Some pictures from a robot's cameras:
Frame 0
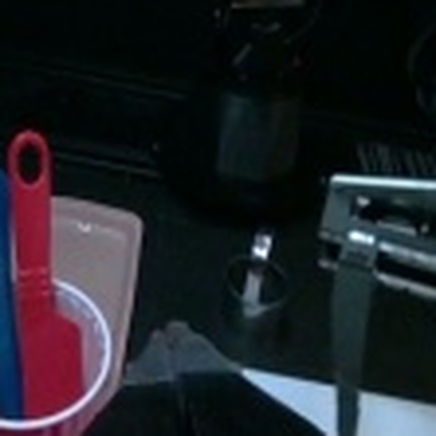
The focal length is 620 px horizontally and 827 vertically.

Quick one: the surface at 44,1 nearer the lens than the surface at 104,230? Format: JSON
{"result": false}
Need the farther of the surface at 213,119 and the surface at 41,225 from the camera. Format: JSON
{"result": "surface at 213,119"}
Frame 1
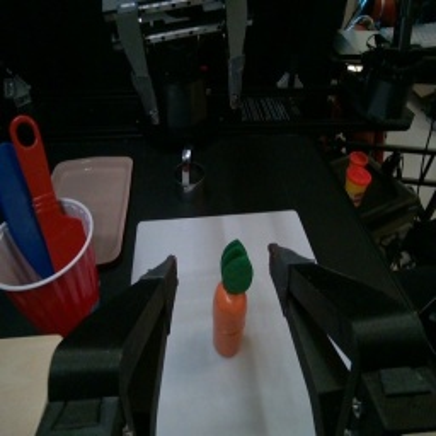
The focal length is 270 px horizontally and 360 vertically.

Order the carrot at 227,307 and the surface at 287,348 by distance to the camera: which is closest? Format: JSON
{"result": "carrot at 227,307"}
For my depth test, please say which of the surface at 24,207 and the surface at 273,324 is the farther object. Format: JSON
{"result": "surface at 273,324"}
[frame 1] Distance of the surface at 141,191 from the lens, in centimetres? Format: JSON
{"result_cm": 48.0}
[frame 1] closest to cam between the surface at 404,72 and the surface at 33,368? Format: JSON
{"result": "surface at 33,368"}
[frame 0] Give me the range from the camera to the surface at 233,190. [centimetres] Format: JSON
{"result_cm": 65.1}
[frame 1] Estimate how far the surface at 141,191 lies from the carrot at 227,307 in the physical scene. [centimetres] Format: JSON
{"result_cm": 28.0}
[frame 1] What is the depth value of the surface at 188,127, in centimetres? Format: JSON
{"result_cm": 57.6}
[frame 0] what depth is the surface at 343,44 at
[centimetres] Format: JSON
{"result_cm": 81.1}
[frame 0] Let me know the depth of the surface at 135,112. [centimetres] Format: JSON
{"result_cm": 75.9}
